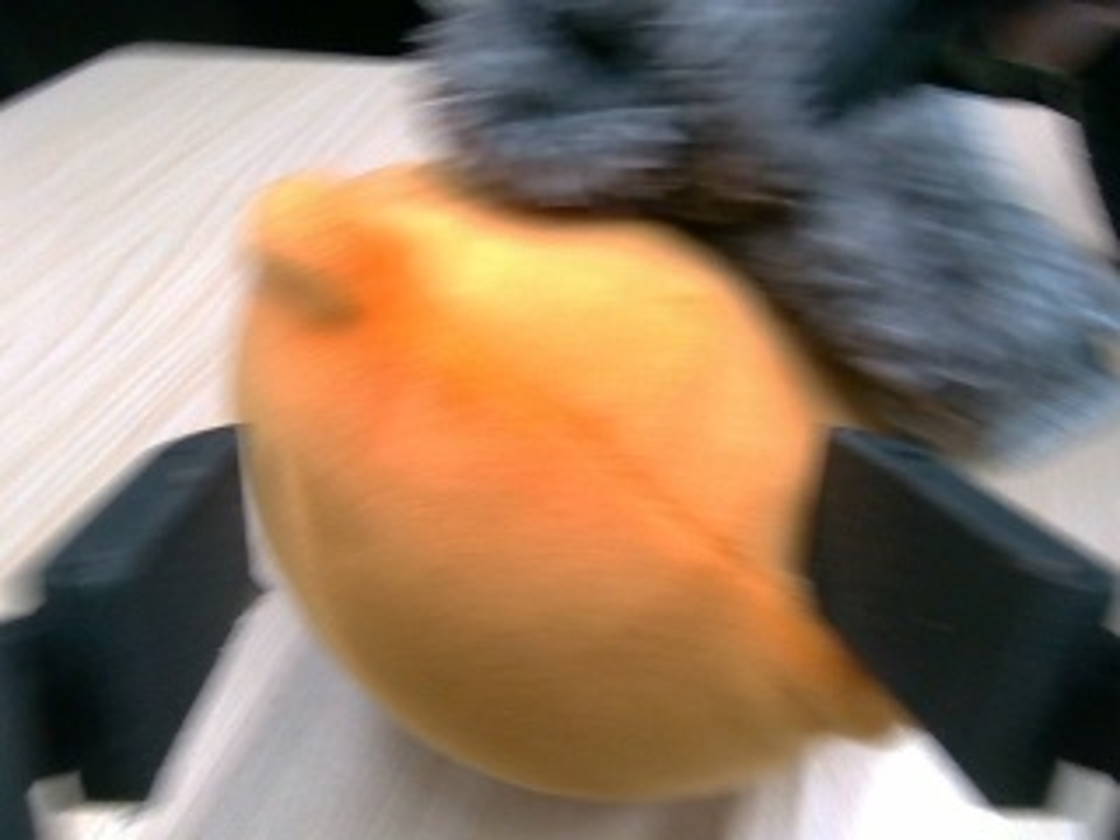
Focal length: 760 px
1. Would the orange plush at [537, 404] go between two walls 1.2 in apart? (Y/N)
N
